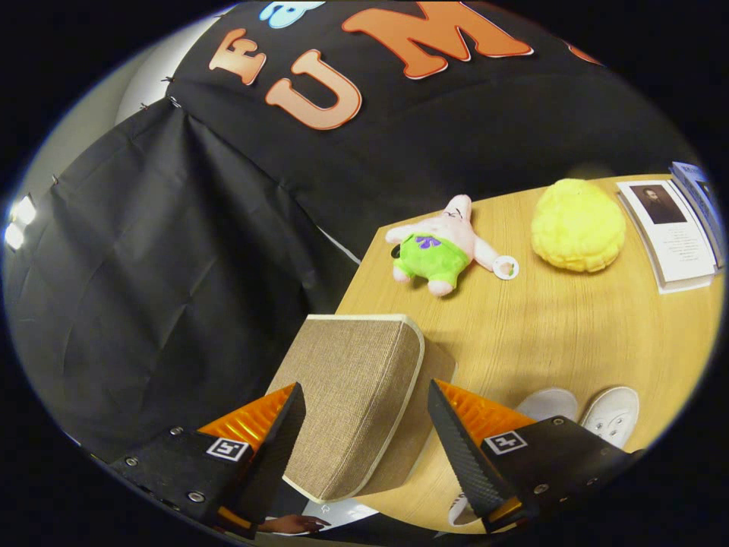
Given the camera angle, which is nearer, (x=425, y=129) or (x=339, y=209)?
(x=425, y=129)

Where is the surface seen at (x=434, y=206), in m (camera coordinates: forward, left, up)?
(0.837, -0.250, 0.277)

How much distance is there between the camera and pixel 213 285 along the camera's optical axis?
0.832 metres

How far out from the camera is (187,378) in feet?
2.207

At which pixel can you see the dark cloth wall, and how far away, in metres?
[160, 267], 0.700 metres

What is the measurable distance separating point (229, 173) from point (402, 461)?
4.094ft

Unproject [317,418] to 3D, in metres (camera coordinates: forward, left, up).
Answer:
(0.242, 0.055, -0.194)

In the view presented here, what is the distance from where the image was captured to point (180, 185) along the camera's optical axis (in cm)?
77.5

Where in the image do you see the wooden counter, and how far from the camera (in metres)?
[554,333], 0.291 metres

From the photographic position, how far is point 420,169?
73.0 cm

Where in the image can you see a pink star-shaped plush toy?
(443, 243)

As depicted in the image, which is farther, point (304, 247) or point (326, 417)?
point (304, 247)

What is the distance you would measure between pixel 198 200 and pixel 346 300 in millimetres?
782

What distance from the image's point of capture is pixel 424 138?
614 mm

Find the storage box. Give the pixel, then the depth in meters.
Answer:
(357,394), 0.238 meters

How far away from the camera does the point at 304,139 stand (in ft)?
2.625

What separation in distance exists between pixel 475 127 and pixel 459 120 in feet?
0.154

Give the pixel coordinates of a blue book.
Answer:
(699, 194)

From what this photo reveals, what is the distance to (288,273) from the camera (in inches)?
42.19

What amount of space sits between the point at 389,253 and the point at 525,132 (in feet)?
1.855

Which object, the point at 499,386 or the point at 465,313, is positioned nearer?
the point at 499,386

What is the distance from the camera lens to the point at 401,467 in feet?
0.806

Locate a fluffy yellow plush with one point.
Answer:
[579,226]
